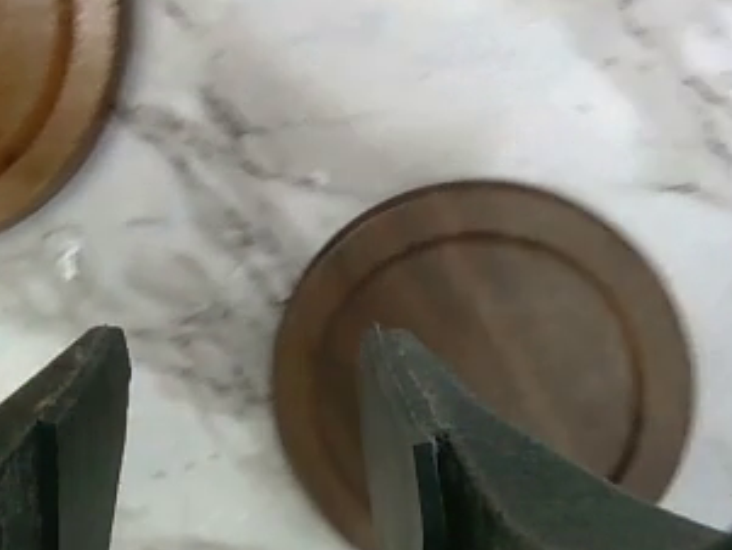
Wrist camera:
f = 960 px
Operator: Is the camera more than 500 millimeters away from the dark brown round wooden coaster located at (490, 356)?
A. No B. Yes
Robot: A
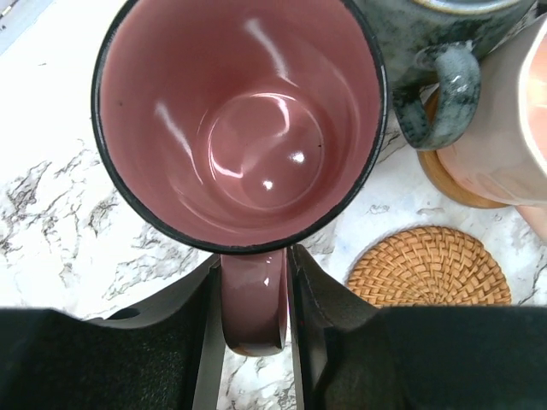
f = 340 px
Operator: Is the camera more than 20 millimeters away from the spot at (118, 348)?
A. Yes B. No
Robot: A
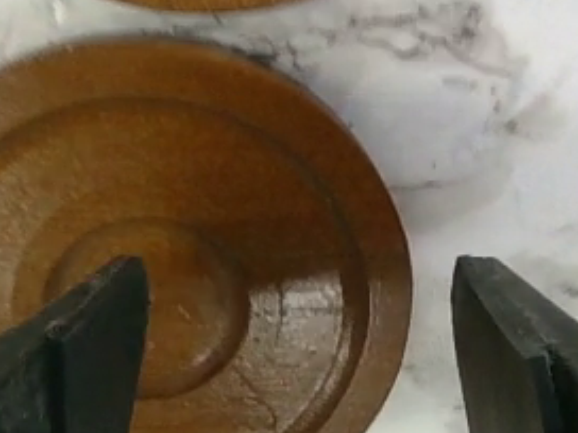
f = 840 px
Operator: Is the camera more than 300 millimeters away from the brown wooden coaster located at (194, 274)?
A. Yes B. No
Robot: B
